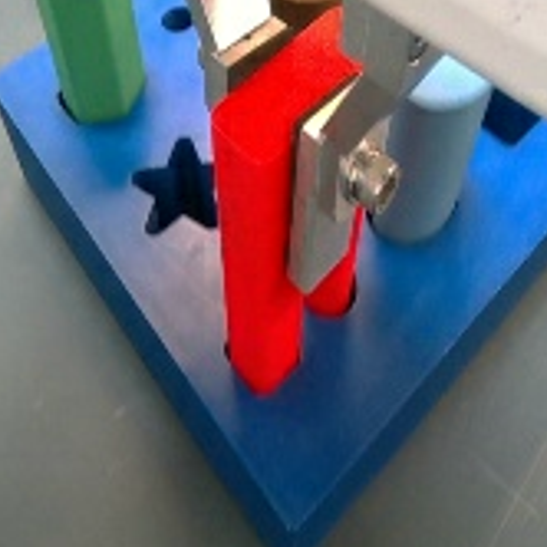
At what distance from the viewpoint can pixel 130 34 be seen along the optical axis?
234 mm

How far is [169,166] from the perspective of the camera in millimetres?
234

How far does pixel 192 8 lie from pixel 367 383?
0.353ft

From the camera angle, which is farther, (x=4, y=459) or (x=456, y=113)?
(x=4, y=459)

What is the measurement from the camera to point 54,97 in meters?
0.25

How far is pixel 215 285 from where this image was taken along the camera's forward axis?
197mm

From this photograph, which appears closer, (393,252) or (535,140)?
(393,252)

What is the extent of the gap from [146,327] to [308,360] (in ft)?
0.21

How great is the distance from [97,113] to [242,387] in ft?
0.41

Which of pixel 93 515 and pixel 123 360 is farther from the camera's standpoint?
pixel 123 360

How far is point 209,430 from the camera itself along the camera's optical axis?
18.8 cm

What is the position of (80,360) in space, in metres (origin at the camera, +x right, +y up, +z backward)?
(-0.092, -0.031, -0.240)

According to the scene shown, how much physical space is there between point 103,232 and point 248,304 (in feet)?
0.28

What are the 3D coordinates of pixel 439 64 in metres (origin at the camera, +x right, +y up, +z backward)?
(0.056, 0.053, -0.183)

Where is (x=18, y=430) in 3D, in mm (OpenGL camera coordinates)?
(-115, -53, -223)

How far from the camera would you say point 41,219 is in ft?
0.93

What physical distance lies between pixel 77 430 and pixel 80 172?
0.282 feet

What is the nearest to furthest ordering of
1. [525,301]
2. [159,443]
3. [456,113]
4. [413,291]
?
[456,113]
[413,291]
[159,443]
[525,301]

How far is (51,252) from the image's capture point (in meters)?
0.27

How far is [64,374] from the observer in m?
0.24

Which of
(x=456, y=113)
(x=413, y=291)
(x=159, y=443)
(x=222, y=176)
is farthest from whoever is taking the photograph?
(x=159, y=443)

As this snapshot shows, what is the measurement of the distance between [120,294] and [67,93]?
0.08 metres

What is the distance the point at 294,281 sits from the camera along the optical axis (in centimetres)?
14.6
